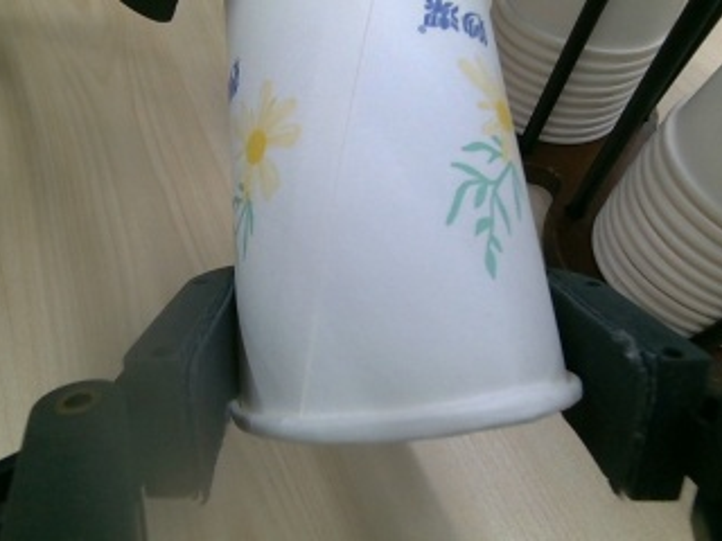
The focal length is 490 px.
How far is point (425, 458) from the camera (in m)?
0.16
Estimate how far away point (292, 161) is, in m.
0.07
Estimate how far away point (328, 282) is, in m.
0.06
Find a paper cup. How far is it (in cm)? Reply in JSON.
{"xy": [395, 312], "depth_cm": 5.8}
